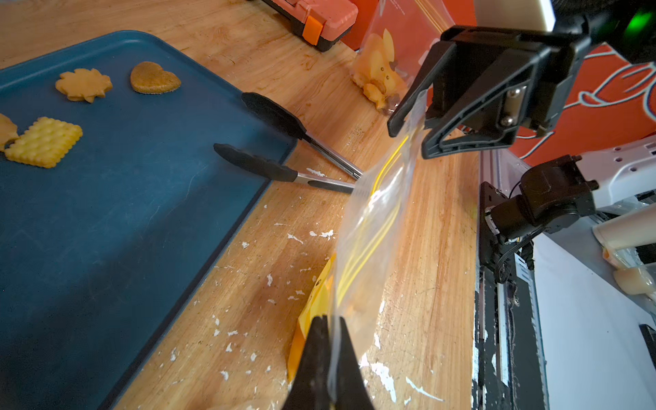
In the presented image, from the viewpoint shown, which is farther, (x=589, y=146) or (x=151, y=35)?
(x=589, y=146)

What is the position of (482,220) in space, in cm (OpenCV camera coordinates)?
(28.3, 3.9, 43.4)

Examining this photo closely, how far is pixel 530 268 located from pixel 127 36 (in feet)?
2.387

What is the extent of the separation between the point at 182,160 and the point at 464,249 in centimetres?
42.5

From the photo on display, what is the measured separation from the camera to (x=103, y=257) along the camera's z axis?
0.195m

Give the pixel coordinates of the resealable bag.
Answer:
(372, 220)

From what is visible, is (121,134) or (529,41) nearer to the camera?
(529,41)

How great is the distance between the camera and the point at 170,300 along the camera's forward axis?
0.200 m

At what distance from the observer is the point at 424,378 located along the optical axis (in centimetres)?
25.6

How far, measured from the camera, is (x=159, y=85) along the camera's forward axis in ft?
0.935

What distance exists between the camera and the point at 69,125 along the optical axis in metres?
0.224

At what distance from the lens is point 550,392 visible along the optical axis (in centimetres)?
31.2

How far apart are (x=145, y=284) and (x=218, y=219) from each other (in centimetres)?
7.9

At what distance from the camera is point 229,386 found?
19.1 centimetres

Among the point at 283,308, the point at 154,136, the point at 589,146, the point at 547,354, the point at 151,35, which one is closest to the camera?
the point at 283,308

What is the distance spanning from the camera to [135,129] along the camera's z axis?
25.8 centimetres

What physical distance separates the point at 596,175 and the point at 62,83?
655 millimetres

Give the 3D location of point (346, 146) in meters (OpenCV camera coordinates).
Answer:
(0.025, -0.082, 0.389)
